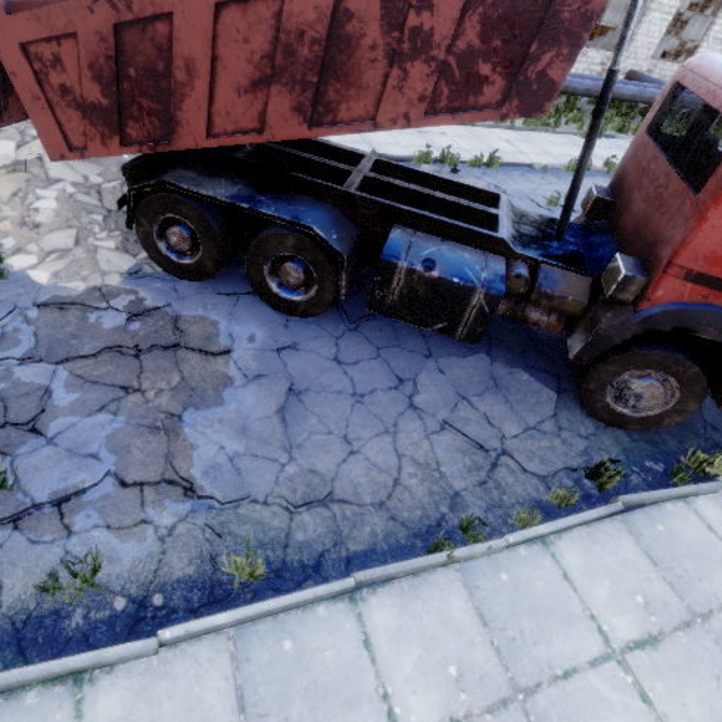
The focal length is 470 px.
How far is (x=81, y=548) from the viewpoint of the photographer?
3792 mm

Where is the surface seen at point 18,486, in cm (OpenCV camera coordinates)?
(-293, 106, 395)

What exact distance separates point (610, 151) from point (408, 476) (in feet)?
51.5

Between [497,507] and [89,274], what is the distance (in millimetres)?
5685

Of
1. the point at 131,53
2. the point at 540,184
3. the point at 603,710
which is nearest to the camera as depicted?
the point at 603,710

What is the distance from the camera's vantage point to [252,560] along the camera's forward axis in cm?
399

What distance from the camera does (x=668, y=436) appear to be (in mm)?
6297

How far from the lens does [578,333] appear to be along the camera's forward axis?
18.3 feet

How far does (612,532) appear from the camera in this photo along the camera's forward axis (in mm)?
5084

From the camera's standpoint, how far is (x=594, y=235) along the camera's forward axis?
6264 millimetres

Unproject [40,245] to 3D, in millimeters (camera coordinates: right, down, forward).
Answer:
(-4367, -1585, 6045)

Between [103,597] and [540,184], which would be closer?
[103,597]

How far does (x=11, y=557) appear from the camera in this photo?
3628mm

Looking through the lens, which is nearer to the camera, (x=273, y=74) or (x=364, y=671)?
(x=364, y=671)

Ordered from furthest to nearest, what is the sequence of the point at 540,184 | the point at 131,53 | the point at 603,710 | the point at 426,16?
the point at 540,184, the point at 131,53, the point at 603,710, the point at 426,16

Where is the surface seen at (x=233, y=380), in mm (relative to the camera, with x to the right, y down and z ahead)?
(-1470, 207, 5341)

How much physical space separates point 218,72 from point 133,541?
14.1 ft

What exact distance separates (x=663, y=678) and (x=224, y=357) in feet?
16.4

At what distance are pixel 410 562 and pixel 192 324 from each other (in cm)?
367

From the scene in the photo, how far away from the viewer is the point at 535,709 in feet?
12.5

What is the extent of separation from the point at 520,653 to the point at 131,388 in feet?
14.3

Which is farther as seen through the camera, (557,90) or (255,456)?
(255,456)

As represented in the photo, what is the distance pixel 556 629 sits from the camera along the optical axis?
168 inches
